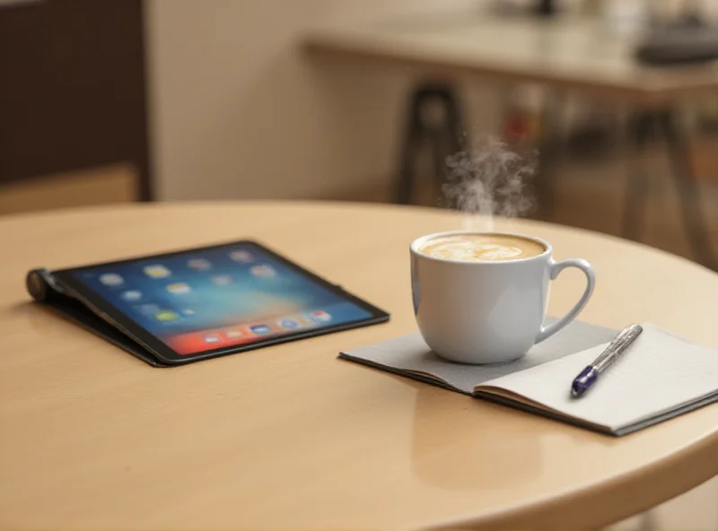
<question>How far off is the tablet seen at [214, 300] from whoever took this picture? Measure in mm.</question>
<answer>Approx. 1250 mm</answer>
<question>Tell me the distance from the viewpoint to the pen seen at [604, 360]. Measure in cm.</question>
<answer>Approx. 110.1 cm</answer>
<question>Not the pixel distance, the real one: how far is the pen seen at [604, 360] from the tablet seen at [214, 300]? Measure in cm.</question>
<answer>Approx. 30.5 cm</answer>
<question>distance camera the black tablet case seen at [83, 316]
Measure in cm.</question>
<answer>Approx. 124.0 cm</answer>
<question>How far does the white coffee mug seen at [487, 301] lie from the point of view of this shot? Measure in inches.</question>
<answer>Approx. 43.6 in</answer>
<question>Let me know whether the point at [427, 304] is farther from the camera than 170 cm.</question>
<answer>No</answer>
